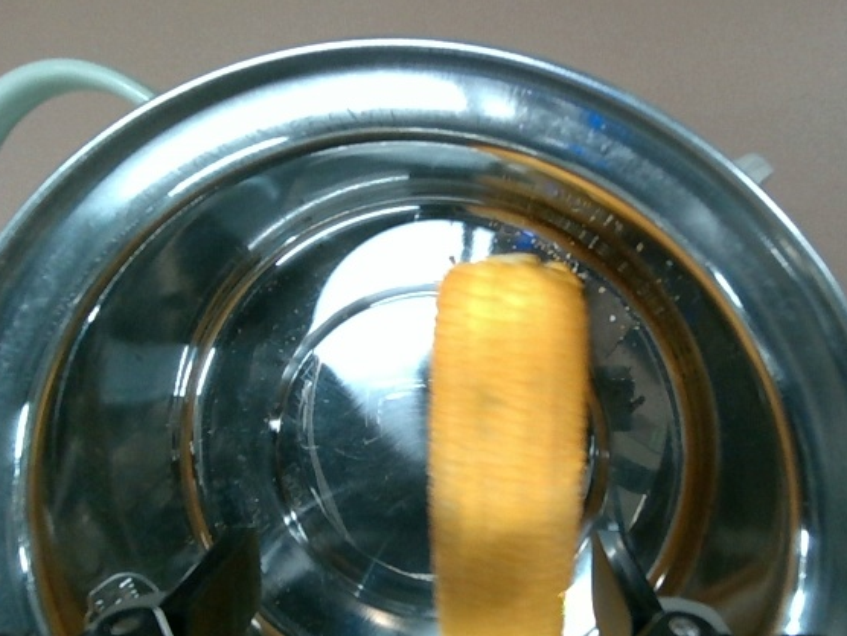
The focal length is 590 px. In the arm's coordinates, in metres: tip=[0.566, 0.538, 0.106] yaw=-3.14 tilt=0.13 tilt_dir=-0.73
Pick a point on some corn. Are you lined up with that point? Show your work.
Corn: at (508, 401)
Spot straight below the gripper: (435, 535)
Gap right in the picture ≈ 0.022 m
Gap up in the picture ≈ 0.041 m
Picture right, in the arm's axes = (cos(yaw), sin(yaw)) = (cos(-3.14), sin(-3.14)) = (-1.000, -0.002)
Picture up, in the arm's axes = (-sin(yaw), cos(yaw)) = (0.002, -1.000)
Move = gap right × picture right + gap up × picture up = 0.022 × (-1.000, -0.002) + 0.041 × (0.002, -1.000) = (-0.022, -0.041) m
Target = tip + move = (0.566, 0.538) + (-0.022, -0.041) = (0.544, 0.497) m
Length of the move = √((-0.022)² + (-0.041)²) = 0.047 m
Lined up (within 0.02 m)? 0.047 ≥ 0.02, so no
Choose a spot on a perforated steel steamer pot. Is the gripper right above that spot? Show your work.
Perforated steel steamer pot: at (207, 314)
Spot straight below the gripper: (435, 535)
Gap right in the picture ≈ -0.078 m
Gap up in the picture ≈ 0.066 m
Picture right, in the arm's axes = (cos(yaw), sin(yaw)) = (cos(-3.14), sin(-3.14)) = (-1.000, -0.002)
Picture up, in the arm's axes = (-sin(yaw), cos(yaw)) = (0.002, -1.000)
Move = gap right × picture right + gap up × picture up = -0.078 × (-1.000, -0.002) + 0.066 × (0.002, -1.000) = (0.078, -0.066) m
Target = tip + move = (0.566, 0.538) + (0.078, -0.066) = (0.644, 0.472) m
Length of the move = √(0.078² + (-0.066)²) = 0.102 m
Lined up (within 0.02 m)? 0.102 ≥ 0.02, so no
